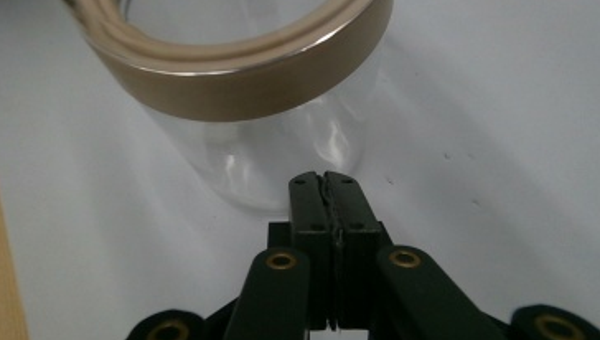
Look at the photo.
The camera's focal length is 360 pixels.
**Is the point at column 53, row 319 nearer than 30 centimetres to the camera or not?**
yes

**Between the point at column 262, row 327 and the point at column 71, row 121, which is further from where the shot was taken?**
the point at column 71, row 121

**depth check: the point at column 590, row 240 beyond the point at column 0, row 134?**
no

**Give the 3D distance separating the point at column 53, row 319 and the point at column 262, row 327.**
13.4 centimetres

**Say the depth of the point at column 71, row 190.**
16.4 centimetres

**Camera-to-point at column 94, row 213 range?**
15.9 centimetres

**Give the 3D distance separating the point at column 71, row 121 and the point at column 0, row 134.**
3.8 centimetres

